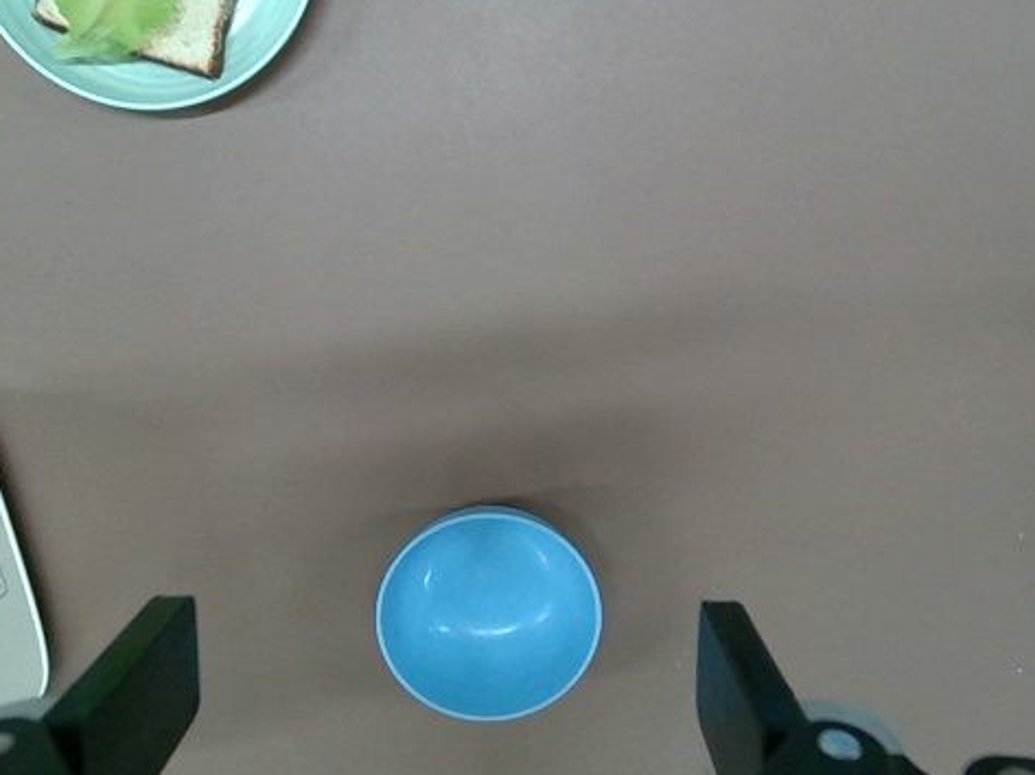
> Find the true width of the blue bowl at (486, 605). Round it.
~13 centimeters.
